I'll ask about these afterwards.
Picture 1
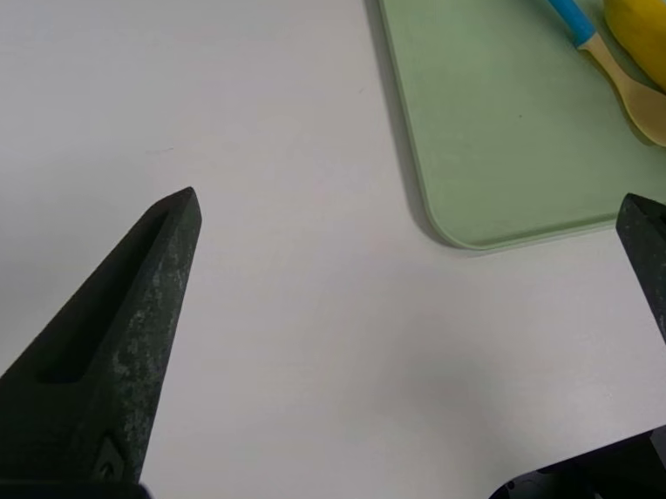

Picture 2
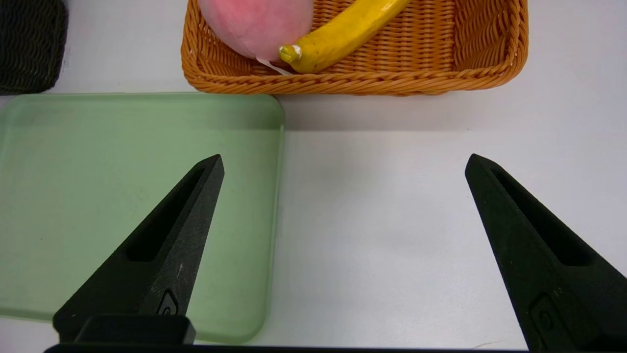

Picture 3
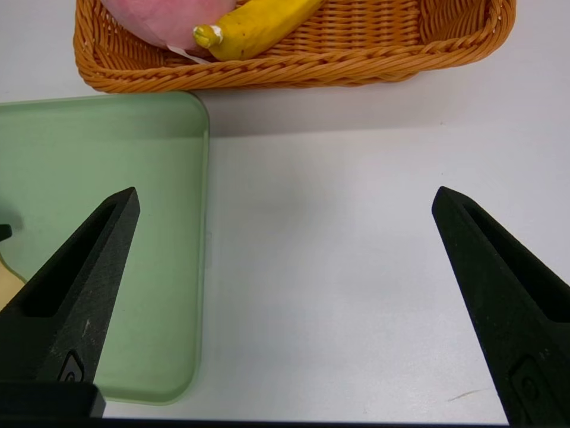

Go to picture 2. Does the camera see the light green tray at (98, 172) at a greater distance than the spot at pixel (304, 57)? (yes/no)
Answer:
Yes
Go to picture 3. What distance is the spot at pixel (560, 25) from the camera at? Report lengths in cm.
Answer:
33.1
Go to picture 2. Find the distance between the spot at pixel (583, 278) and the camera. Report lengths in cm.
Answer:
6.8
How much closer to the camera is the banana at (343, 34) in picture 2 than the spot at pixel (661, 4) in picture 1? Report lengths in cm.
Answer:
6.3
